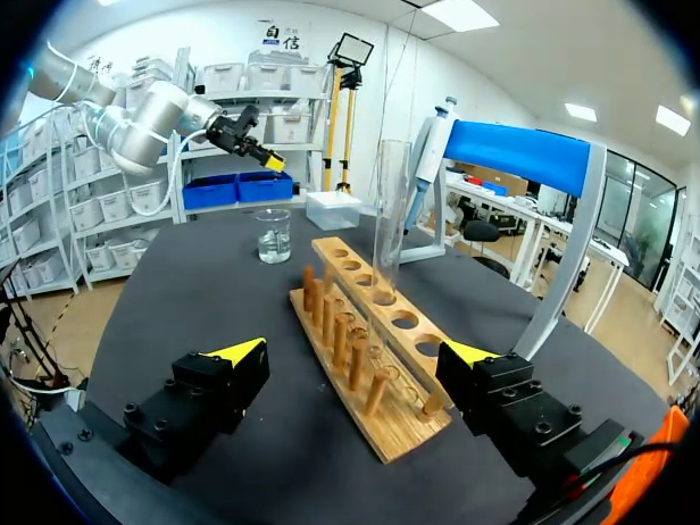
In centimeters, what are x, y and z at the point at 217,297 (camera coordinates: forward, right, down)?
(31.5, -19.6, 5.2)

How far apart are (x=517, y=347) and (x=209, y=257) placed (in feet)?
1.70

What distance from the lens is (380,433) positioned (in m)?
0.15

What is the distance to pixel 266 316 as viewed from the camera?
293mm

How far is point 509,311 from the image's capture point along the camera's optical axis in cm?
31.9

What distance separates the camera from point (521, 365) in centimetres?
6.0

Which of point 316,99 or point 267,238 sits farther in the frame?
point 316,99

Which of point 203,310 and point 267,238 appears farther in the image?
point 267,238

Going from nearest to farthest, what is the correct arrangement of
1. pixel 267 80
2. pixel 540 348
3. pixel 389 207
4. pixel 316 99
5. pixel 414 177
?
pixel 389 207
pixel 540 348
pixel 414 177
pixel 267 80
pixel 316 99

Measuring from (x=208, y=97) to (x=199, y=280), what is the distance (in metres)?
1.58

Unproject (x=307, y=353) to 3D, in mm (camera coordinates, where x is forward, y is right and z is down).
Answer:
(246, -47, 100)

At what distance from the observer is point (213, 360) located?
0.07 meters

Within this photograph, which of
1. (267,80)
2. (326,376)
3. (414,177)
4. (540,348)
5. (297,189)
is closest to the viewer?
(326,376)

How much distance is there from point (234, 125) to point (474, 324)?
1.870ft

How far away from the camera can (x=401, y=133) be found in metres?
2.53

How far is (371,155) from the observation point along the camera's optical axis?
8.142ft

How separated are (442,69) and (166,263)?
3.62 m

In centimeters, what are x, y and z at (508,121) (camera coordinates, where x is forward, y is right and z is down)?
(320.6, 298.9, -267.2)

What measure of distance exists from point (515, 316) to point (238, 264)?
48.2 centimetres

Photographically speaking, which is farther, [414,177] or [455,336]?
[414,177]

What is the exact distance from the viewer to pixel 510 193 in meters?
2.65

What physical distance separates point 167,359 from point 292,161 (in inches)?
89.71

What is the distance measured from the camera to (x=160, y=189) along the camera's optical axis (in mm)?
1338
